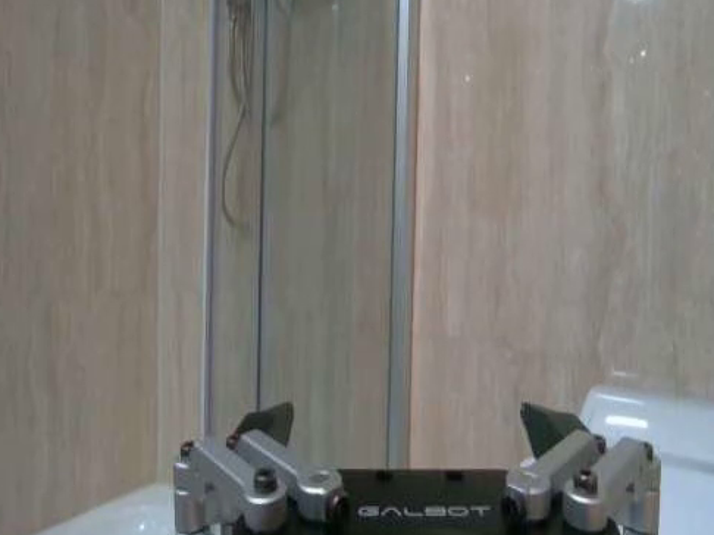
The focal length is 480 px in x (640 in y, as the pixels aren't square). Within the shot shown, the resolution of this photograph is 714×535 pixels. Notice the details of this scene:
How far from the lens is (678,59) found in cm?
70.8

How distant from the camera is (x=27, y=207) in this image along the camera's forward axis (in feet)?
3.988

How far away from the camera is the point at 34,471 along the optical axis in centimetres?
125.5

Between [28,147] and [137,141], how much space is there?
0.275 metres

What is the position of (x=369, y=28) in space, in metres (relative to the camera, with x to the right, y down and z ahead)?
(0.028, -0.393, 1.039)

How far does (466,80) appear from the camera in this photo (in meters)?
0.910

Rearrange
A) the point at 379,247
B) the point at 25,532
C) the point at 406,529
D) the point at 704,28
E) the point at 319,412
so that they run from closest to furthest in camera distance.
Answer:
the point at 406,529
the point at 704,28
the point at 379,247
the point at 319,412
the point at 25,532

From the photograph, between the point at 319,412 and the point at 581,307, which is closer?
the point at 581,307

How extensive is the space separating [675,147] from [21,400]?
1.474 m

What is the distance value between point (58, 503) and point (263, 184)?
1049 mm

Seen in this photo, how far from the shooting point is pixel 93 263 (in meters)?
1.346

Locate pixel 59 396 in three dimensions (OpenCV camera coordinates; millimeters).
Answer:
(-780, 253, 1293)

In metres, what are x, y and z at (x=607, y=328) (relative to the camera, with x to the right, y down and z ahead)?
(0.418, 0.076, 0.773)

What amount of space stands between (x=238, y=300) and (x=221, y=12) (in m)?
0.302

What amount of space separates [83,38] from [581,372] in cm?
135.2

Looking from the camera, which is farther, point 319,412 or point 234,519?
point 319,412

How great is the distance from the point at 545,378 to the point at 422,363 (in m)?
0.249

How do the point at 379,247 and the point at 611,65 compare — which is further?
the point at 379,247

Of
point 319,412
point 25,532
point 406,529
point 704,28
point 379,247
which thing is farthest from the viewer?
point 25,532

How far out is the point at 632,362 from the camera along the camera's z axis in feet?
2.465

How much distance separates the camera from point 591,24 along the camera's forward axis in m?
0.777

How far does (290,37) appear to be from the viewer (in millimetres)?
1153

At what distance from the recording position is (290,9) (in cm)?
116.6
